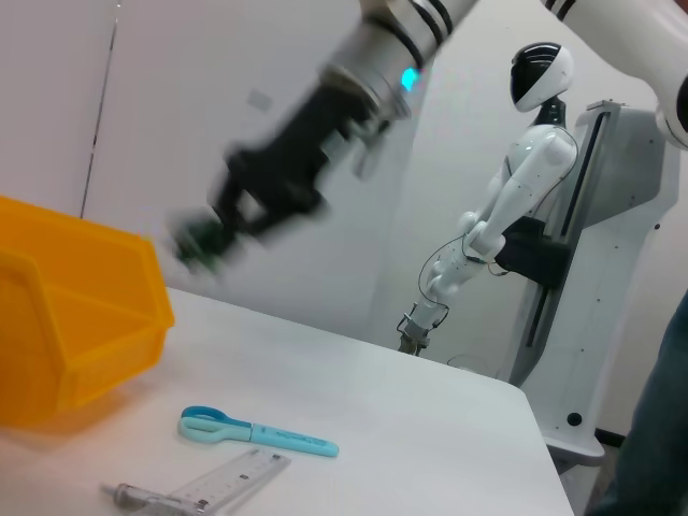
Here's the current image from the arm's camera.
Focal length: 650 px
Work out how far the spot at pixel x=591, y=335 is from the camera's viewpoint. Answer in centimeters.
Estimated at 212.7cm.
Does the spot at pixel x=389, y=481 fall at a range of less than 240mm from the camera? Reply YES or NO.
NO
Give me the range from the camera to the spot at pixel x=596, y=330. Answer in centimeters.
About 212.1cm.
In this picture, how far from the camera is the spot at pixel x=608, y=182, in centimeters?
I'd say 200.7cm.
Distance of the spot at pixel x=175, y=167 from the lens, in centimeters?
The camera is 83.9cm from the spot at pixel x=175, y=167.
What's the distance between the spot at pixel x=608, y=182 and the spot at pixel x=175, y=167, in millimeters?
They're about 1563mm apart.
